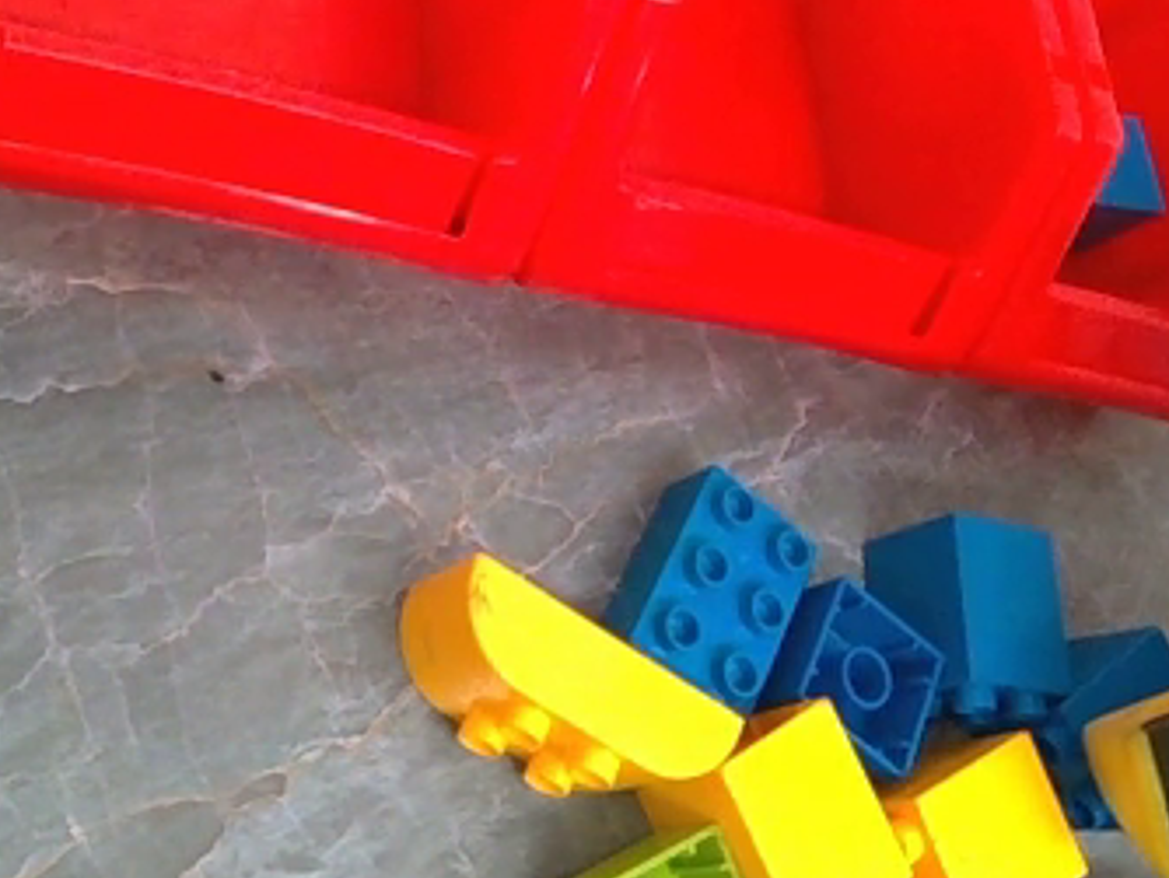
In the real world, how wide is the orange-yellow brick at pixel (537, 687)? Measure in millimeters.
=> 28 mm
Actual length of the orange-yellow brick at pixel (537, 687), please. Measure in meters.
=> 0.060 m
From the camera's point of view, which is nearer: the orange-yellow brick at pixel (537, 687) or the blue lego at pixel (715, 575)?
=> The orange-yellow brick
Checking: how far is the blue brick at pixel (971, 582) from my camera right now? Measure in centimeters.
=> 31.0 cm
